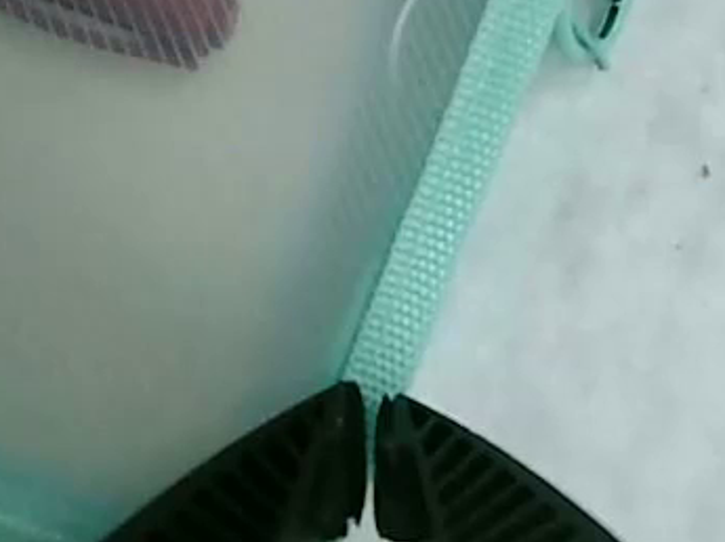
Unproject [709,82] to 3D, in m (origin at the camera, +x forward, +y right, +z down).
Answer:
(0.170, 0.063, -0.034)

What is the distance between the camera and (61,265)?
148 millimetres

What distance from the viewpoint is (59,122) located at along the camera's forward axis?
14.9 cm

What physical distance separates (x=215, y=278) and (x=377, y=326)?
0.028 meters

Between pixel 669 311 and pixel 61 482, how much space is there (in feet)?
0.340

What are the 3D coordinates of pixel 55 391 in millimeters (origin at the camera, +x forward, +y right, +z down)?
(146, -46, 18)

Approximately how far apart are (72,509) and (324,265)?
0.170 ft

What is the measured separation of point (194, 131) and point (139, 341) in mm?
34

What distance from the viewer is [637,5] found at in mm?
171

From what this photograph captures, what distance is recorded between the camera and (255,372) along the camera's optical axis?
14.9cm

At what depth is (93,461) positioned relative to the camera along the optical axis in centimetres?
14.6

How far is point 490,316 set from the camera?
163mm

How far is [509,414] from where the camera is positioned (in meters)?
0.163

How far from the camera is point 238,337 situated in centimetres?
15.0

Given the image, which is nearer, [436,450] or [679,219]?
[436,450]

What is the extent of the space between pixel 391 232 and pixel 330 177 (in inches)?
0.52

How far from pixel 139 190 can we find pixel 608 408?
86 millimetres

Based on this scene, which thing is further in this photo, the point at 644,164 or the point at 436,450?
the point at 644,164

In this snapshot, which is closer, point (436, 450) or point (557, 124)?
point (436, 450)

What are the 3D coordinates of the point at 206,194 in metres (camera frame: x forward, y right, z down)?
(0.151, -0.024, -0.012)

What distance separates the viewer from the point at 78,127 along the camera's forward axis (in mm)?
149
